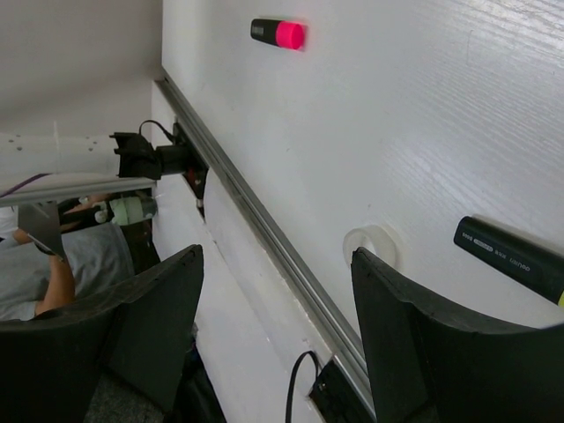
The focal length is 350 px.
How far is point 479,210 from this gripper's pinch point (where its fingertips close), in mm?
171

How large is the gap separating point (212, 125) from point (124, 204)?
1.792 feet

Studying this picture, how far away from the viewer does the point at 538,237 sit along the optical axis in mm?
216

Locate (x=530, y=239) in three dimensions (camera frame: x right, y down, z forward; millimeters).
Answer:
(154, 19, 220)

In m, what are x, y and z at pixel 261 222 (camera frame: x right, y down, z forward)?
(-0.044, 0.021, 0.530)

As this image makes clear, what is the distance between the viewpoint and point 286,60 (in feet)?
1.327

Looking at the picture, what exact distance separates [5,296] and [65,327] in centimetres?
150.2

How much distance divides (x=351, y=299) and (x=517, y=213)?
20.2 cm

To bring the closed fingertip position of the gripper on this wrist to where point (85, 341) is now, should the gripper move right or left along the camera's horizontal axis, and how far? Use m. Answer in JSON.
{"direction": "left", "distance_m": 0.033}

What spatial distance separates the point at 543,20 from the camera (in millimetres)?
196

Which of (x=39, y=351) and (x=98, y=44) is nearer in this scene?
(x=39, y=351)

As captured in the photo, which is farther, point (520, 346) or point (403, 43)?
point (403, 43)

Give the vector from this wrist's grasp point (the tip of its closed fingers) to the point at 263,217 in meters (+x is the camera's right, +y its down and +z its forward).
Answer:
(-0.034, -0.007, 0.372)

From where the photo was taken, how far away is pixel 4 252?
1.252m

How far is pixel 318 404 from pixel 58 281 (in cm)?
106.9

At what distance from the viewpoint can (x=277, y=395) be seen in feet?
1.930

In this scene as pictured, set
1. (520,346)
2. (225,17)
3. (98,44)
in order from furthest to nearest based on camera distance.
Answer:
(98,44) > (225,17) > (520,346)

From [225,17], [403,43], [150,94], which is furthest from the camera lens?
[150,94]

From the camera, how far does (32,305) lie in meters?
1.211

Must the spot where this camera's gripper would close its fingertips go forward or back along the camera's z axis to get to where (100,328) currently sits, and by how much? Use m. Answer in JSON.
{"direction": "back", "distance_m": 0.079}

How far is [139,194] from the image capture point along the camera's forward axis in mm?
1087

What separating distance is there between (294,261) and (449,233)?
0.778 ft

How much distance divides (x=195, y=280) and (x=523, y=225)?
0.682 ft

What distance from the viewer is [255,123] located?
49.5 cm

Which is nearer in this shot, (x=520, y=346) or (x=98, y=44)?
(x=520, y=346)

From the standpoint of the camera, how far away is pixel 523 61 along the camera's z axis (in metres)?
0.207

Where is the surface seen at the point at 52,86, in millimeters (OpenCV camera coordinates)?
(-540, -278, 777)
